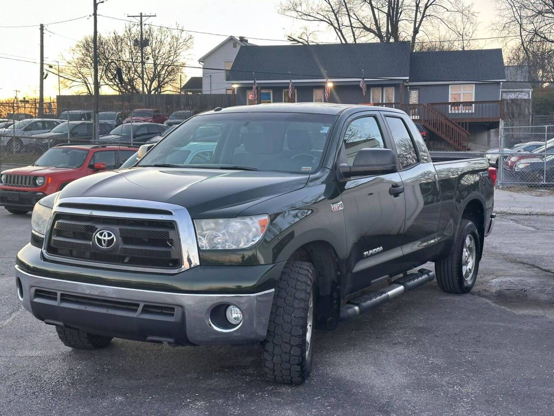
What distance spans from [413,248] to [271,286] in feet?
7.67

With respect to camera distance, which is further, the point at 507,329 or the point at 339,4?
the point at 339,4

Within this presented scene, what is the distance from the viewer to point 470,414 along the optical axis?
4090mm

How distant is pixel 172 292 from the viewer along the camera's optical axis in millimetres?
4012

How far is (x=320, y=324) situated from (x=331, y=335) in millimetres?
770

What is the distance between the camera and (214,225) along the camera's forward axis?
13.5 ft

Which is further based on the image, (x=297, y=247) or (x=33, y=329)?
(x=33, y=329)

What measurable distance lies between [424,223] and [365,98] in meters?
39.5

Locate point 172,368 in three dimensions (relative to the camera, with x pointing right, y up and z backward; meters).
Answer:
(-0.74, -1.13, -4.86)

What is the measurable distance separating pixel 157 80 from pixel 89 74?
6.87 meters

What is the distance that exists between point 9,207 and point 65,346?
31.8 feet

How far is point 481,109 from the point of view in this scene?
42.8 meters

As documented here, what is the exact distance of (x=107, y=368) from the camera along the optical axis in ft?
15.9

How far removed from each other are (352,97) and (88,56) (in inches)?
1257

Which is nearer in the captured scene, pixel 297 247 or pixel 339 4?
pixel 297 247

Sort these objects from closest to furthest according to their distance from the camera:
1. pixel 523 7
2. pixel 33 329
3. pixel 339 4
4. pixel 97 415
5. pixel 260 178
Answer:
pixel 97 415 < pixel 260 178 < pixel 33 329 < pixel 523 7 < pixel 339 4

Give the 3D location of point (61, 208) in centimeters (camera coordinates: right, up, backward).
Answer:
(-137, 0, -439)

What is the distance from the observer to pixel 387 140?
609 cm

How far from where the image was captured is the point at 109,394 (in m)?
4.36

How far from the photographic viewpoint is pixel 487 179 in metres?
7.88

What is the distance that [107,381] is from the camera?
4594 mm

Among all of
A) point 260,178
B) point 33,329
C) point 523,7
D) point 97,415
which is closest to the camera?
point 97,415

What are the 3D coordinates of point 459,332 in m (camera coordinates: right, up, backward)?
(1.55, -1.06, -5.86)
